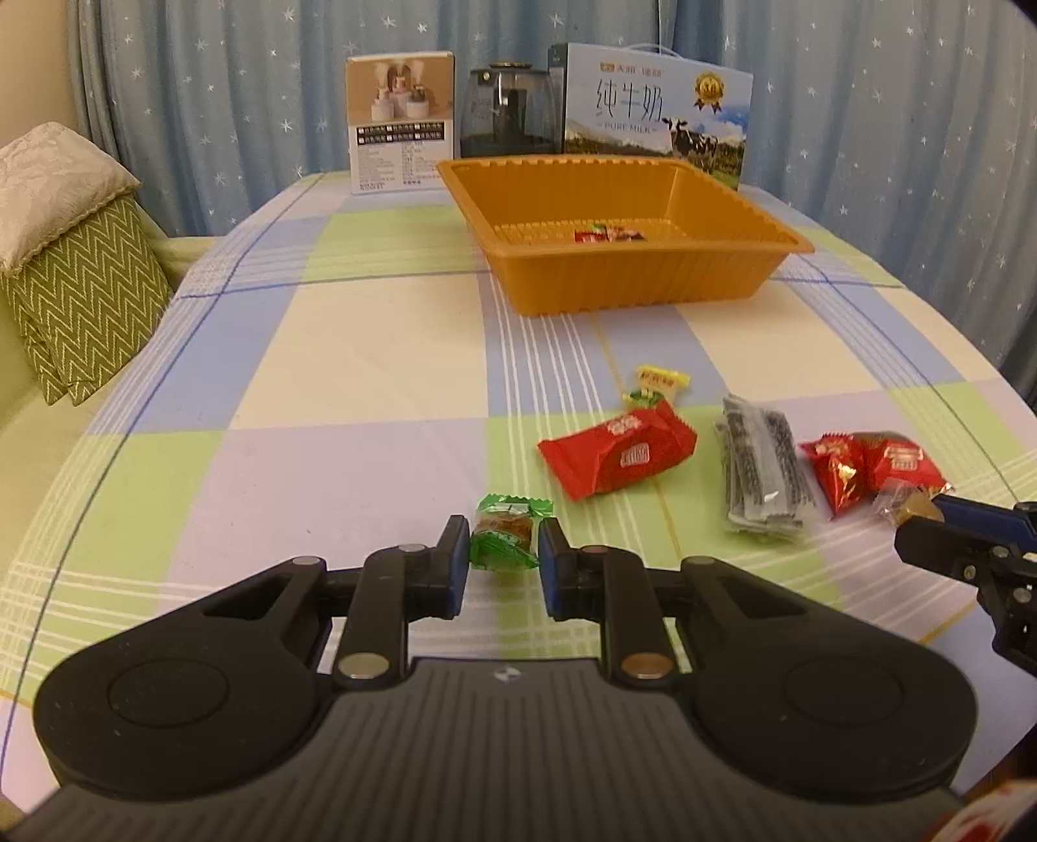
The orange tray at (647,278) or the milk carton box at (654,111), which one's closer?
orange tray
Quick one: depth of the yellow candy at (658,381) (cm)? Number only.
25.7
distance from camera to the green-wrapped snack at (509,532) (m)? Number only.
0.157
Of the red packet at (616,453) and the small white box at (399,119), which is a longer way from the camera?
small white box
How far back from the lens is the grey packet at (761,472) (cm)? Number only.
19.5
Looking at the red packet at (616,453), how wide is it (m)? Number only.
0.031
